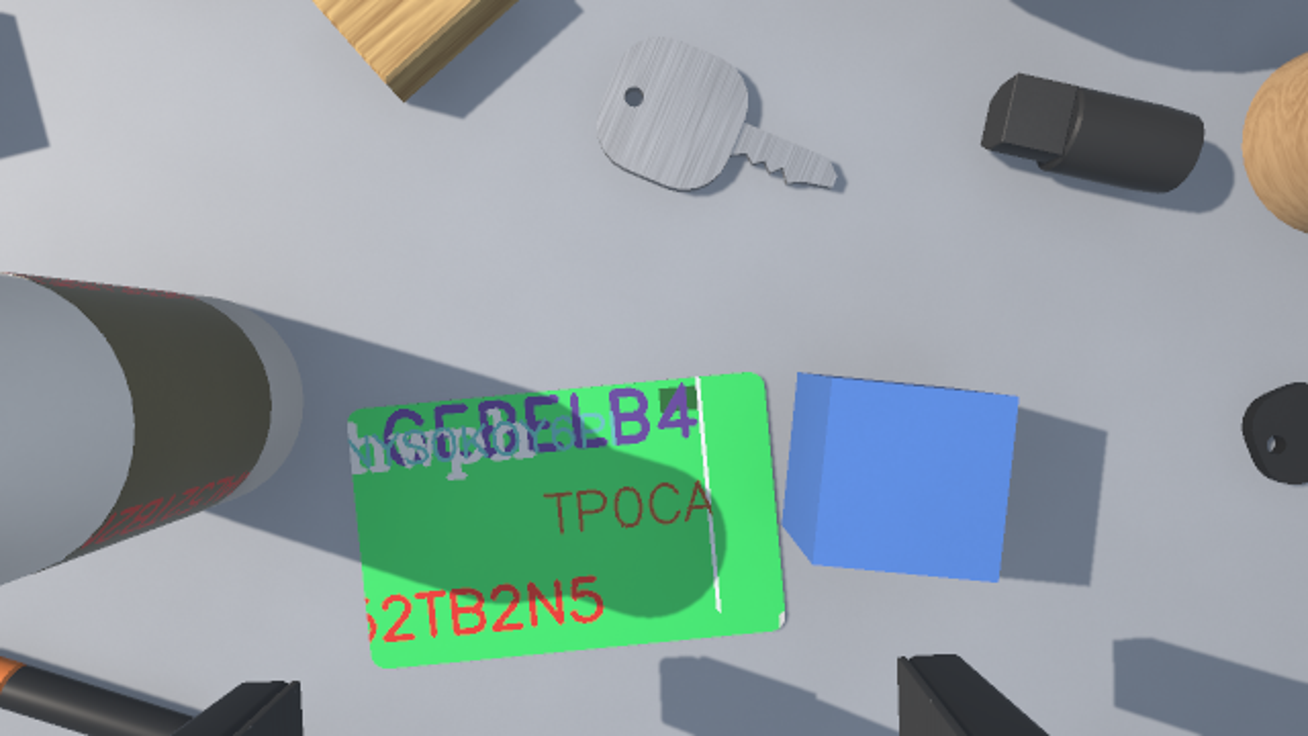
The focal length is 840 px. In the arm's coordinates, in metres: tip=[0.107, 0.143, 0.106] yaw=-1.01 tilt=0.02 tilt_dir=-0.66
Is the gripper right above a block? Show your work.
Block: pixel (900, 477)
Spot straight below the gripper: (615, 589)
Offset right in the image ≈ 0.051 m
Offset up in the image ≈ 0.026 m
Image right, in the arm's axes = (cos(yaw), sin(yaw)) = (cos(-1.01), sin(-1.01)) = (0.532, -0.847)
Image up, in the arm's axes = (-sin(yaw), cos(yaw)) = (0.847, 0.532)
Move = offset right · image right + offset up · image up = 0.051 · (0.532, -0.847) + 0.026 · (0.847, 0.532) = (0.049, -0.029) m
Target = tip + move = (0.107, 0.143) + (0.049, -0.029) = (0.156, 0.114) m
Distance to move = √(0.049² + (-0.029)²) = 0.057 m
Lined up (within 0.02 m)? 0.057 ≥ 0.02, so no
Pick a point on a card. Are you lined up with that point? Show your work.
Card: pixel (567, 520)
Spot straight below the gripper: (615, 589)
Offset right in the image ≈ -0.009 m
Offset up in the image ≈ 0.014 m
Image right, in the arm's axes = (cos(yaw), sin(yaw)) = (cos(-1.01), sin(-1.01)) = (0.532, -0.847)
Image up, in the arm's axes = (-sin(yaw), cos(yaw)) = (0.847, 0.532)
Move = offset right · image right + offset up · image up = -0.009 · (0.532, -0.847) + 0.014 · (0.847, 0.532) = (0.007, 0.015) m
Target = tip + move = (0.107, 0.143) + (0.007, 0.015) = (0.114, 0.158) m
Distance to move = √(0.007² + 0.015²) = 0.017 m
Lined up (within 0.02 m)? 0.017 < 0.02, so yes
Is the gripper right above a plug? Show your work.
Plug: pixel (1094, 133)
Spot straight below the gripper: (615, 589)
Offset right in the image ≈ 0.094 m
Offset up in the image ≈ 0.085 m
Image right, in the arm's axes = (cos(yaw), sin(yaw)) = (cos(-1.01), sin(-1.01)) = (0.532, -0.847)
Image up, in the arm's axes = (-sin(yaw), cos(yaw)) = (0.847, 0.532)
Move = offset right · image right + offset up · image up = 0.094 · (0.532, -0.847) + 0.085 · (0.847, 0.532) = (0.122, -0.034) m
Target = tip + move = (0.107, 0.143) + (0.122, -0.034) = (0.229, 0.109) m
Distance to move = √(0.122² + (-0.034)²) = 0.127 m
Lined up (within 0.02 m)? 0.127 ≥ 0.02, so no
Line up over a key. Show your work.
Key: pixel (691, 121)
Spot straight below the gripper: (615, 589)
Offset right in the image ≈ 0.020 m
Offset up in the image ≈ 0.094 m
Image right, in the arm's axes = (cos(yaw), sin(yaw)) = (cos(-1.01), sin(-1.01)) = (0.532, -0.847)
Image up, in the arm's axes = (-sin(yaw), cos(yaw)) = (0.847, 0.532)
Move = offset right · image right + offset up · image up = 0.020 · (0.532, -0.847) + 0.094 · (0.847, 0.532) = (0.090, 0.033) m
Target = tip + move = (0.107, 0.143) + (0.090, 0.033) = (0.197, 0.176) m
Distance to move = √(0.090² + 0.033²) = 0.096 m
Lined up to begin with (within 0.02 m)? 0.096 ≥ 0.02, so no
